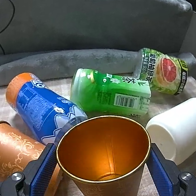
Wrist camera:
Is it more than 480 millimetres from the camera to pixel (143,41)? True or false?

False

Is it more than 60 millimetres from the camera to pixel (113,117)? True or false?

True

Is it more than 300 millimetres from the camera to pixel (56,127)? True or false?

False

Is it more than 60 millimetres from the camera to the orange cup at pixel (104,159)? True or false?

True

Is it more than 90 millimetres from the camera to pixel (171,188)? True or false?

False

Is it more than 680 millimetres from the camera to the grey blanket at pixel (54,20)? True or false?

False

